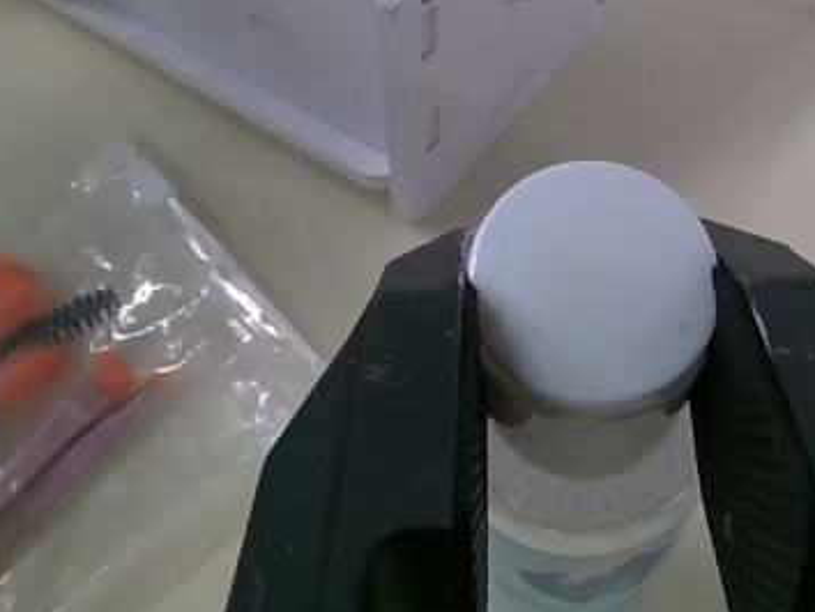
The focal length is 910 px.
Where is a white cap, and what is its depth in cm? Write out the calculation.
Position in the image: (590, 258)
Edge pixels: (477, 289), (712, 289)
Size in pixels = 712 - 477 = 235 px
True size ≈ 2.1 cm
Distance = focal length · true size / size in pixels = 910 · 2.1 / 235 = 8.1 cm
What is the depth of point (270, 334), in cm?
19.4
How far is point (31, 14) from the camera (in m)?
0.26
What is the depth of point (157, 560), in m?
0.17
